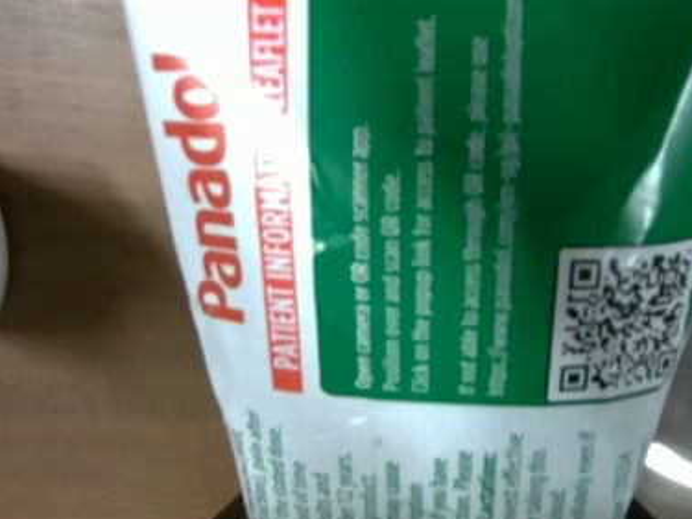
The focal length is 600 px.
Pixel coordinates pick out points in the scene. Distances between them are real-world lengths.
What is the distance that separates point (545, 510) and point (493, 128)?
0.131 feet

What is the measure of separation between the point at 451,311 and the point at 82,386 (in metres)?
0.20

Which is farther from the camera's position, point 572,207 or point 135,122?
point 135,122

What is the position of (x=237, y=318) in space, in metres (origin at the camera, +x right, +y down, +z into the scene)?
(-0.010, 0.006, 0.059)

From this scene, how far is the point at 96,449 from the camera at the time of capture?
0.24 metres

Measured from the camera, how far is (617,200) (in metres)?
0.05

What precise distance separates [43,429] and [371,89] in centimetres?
23.0

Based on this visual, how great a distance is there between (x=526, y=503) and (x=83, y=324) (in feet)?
0.63

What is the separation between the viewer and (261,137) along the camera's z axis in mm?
51

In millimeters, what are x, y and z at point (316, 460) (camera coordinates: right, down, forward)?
(-3, 21, 62)

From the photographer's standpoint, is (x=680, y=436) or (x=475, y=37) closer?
(x=475, y=37)

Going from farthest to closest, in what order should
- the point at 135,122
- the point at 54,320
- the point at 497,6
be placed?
the point at 54,320 → the point at 135,122 → the point at 497,6

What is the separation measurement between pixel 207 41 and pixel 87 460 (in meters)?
0.23

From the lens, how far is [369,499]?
63 millimetres

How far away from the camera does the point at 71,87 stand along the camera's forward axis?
0.20 m

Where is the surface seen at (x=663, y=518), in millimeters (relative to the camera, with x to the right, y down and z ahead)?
(126, 103, 221)

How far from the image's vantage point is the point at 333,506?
64 millimetres

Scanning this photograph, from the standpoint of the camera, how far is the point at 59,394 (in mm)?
229

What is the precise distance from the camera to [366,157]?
0.05 m

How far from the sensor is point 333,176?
51 mm

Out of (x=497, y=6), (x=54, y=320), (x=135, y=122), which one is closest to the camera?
(x=497, y=6)
